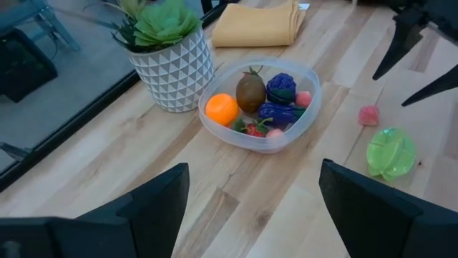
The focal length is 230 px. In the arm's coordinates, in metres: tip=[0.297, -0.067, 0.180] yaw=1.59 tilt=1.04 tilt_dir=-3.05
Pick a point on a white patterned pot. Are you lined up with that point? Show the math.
White patterned pot: at (172, 58)
Where the gripper would land if lowered vertically: below the image
Offset right in the image ≈ -0.111 m
Offset up in the image ≈ 0.249 m
Image right, in the arm's axes = (cos(yaw), sin(yaw)) = (cos(1.59), sin(1.59)) = (-0.019, 1.000)
Image up, in the arm's axes = (-sin(yaw), cos(yaw)) = (-1.000, -0.019)
Move = offset right × image right + offset up × image up = -0.111 × (-0.019, 1.000) + 0.249 × (-1.000, -0.019) = (-0.247, -0.116) m
Goal = tip + move = (0.297, -0.067) + (-0.247, -0.116) = (0.050, -0.183) m
Length of the move = √((-0.247)² + (-0.116)²) = 0.273 m
Lined up (within 0.02 m)? 0.273 ≥ 0.02, so no
